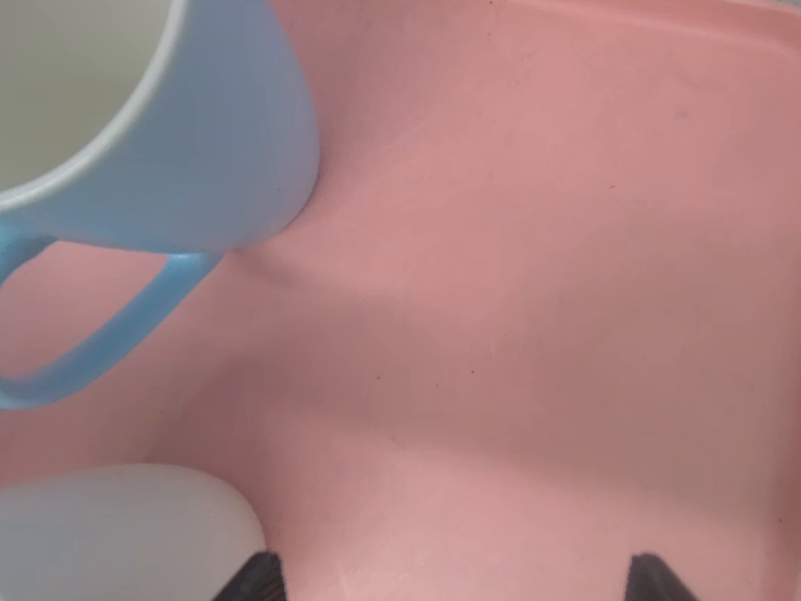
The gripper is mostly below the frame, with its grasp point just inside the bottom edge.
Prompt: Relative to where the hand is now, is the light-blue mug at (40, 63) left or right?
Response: left

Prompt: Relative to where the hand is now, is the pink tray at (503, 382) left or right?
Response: right

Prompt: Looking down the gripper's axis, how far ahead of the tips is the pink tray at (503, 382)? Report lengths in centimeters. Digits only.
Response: 9.1

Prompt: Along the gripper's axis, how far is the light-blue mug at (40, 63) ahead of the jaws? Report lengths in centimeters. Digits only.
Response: 9.3

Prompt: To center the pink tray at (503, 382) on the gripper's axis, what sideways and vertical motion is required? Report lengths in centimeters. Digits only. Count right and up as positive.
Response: [1.3, -2.7]

